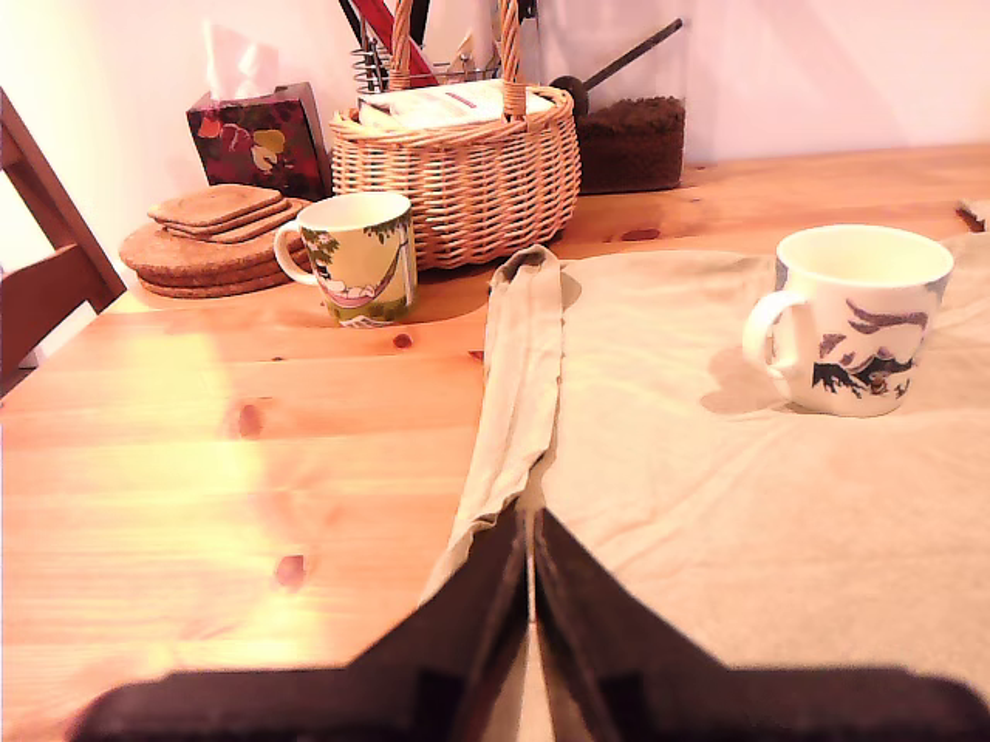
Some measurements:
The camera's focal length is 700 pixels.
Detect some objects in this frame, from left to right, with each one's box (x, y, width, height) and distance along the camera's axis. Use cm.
1. wooden chair: [0, 88, 125, 305], 67.0 cm
2. round cork trivet: [119, 223, 156, 54], 63.9 cm
3. round cork trivet: [138, 272, 154, 26], 62.0 cm
4. round cork trivet: [138, 249, 173, 39], 61.9 cm
5. cork coaster: [148, 184, 135, 43], 67.9 cm
6. cork coaster: [166, 199, 142, 45], 64.0 cm
7. floral tissue box: [187, 82, 144, 119], 77.8 cm
8. green and yellow mug: [274, 192, 144, 136], 48.3 cm
9. wicker basket: [328, 0, 252, 269], 56.6 cm
10. beige cloth: [427, 235, 563, 462], 38.4 cm
11. white mug: [742, 224, 211, 193], 35.2 cm

